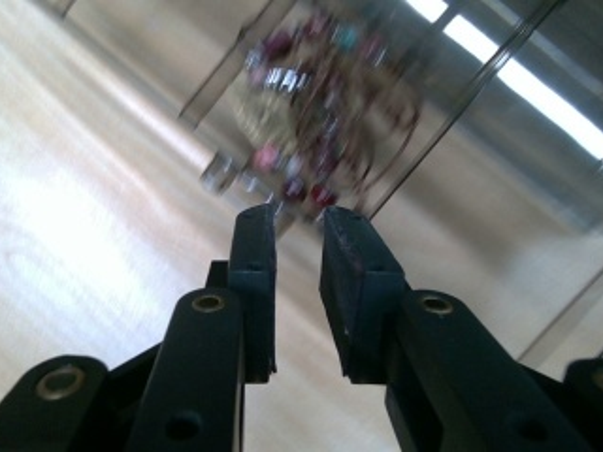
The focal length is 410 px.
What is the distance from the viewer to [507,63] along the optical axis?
0.190 metres

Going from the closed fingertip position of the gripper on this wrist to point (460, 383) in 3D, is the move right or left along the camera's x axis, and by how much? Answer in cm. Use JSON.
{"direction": "right", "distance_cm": 2.2}

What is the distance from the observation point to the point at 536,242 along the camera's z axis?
184 millimetres

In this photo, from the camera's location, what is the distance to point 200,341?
62mm

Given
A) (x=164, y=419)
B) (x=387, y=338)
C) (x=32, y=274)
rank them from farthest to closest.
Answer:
(x=32, y=274)
(x=387, y=338)
(x=164, y=419)

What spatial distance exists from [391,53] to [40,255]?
181 millimetres

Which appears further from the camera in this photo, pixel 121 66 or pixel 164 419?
pixel 121 66

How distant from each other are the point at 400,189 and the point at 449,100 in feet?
0.149

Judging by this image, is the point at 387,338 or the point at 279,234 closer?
the point at 387,338

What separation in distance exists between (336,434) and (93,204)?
5.71 inches

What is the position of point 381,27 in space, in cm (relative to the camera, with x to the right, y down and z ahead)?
(3.6, -9.0, 18.8)

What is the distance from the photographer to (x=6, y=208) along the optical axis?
6.85 inches

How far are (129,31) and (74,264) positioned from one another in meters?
0.110

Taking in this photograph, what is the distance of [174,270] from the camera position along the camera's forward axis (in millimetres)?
175

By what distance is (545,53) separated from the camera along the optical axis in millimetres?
191

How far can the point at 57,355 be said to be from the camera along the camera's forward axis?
171 mm

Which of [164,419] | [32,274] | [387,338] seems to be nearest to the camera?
[164,419]

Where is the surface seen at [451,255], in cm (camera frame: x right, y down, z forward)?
(6.4, 1.3, 18.2)

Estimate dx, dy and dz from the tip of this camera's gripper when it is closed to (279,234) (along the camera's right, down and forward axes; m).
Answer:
(-0.008, -0.003, 0.063)

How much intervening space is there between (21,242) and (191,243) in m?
0.078

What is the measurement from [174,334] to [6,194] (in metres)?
0.162

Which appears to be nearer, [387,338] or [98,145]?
[387,338]

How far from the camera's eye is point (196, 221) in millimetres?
177

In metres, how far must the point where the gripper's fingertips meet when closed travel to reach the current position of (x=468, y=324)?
0.053

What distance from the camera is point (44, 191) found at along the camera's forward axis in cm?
17.5

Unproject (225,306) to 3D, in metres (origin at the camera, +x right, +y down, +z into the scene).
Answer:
(-0.014, 0.014, 0.071)

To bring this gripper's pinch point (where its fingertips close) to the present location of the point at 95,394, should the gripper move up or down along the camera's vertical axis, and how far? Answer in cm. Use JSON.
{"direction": "down", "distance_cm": 1.6}
